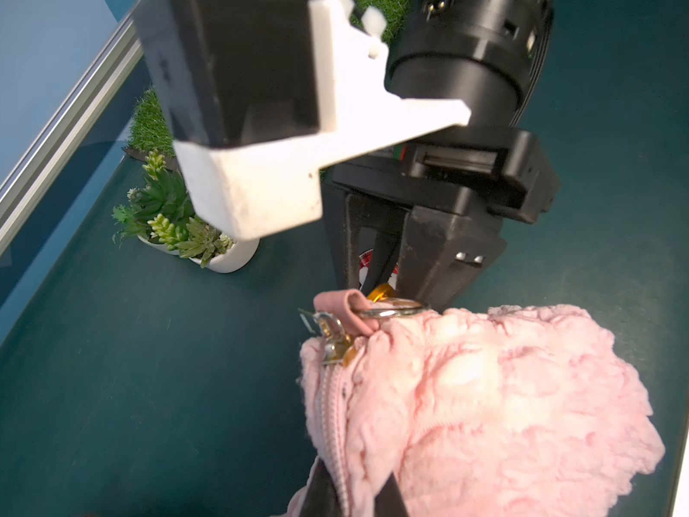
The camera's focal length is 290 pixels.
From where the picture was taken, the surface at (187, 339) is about 31.5 cm away.
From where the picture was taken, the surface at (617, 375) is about 9.6 cm away.
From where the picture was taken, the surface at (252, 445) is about 25.5 cm away.
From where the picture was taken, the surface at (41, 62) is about 39.0 cm away.
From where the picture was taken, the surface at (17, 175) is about 38.6 cm away.
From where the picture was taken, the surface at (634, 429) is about 9.1 cm away.
